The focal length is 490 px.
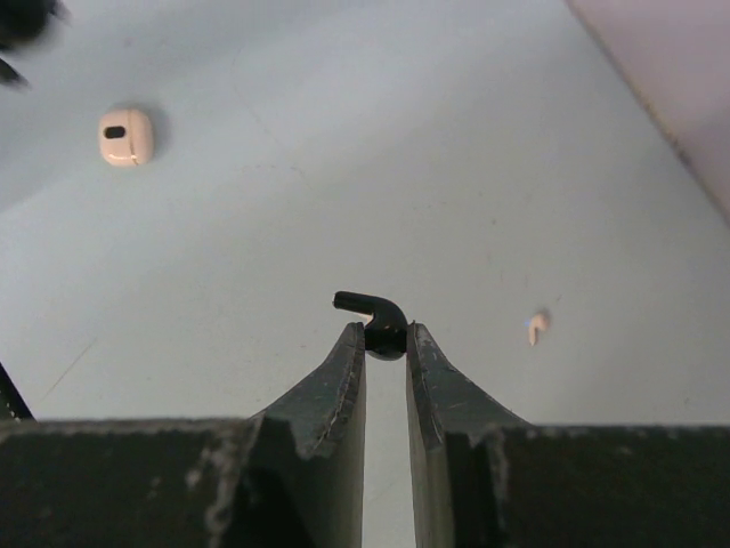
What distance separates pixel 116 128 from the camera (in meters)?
0.46

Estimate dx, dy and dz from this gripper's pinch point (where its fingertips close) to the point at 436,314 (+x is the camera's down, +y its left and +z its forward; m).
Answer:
(0.023, -0.064, 0.338)

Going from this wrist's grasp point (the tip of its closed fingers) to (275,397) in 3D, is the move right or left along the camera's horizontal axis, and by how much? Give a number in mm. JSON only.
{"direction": "left", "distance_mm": 88}

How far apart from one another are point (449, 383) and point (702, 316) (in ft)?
1.85

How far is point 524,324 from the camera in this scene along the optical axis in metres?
0.50

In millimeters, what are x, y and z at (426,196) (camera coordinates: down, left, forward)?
(-80, -64, 511)

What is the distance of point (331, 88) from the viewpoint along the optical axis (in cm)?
52.0

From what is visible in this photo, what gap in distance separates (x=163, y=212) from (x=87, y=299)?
0.334 feet

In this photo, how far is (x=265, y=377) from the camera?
0.46 m

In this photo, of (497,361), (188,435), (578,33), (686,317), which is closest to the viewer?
(188,435)

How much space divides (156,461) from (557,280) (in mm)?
526

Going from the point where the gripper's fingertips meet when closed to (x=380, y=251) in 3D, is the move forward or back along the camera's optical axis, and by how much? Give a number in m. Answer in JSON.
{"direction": "forward", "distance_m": 0.343}

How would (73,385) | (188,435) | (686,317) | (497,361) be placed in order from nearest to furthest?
(188,435)
(73,385)
(497,361)
(686,317)

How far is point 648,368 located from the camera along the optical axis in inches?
19.94

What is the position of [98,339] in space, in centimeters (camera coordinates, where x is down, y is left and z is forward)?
(5.8, 23.4, 44.2)

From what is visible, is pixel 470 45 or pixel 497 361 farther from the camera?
pixel 470 45

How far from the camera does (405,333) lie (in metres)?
0.14

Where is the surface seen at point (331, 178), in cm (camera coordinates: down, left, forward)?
(-9.6, 3.3, 50.0)

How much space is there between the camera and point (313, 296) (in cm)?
47.5

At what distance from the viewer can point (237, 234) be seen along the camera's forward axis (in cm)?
47.7

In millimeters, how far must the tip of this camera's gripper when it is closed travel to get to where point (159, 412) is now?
359

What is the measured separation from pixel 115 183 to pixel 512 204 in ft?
1.30

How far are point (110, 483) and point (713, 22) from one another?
2.083ft

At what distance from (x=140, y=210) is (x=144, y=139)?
0.07 m

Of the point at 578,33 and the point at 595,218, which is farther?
the point at 578,33

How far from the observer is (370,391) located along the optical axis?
1.525 ft

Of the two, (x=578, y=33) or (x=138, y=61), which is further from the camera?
(x=578, y=33)
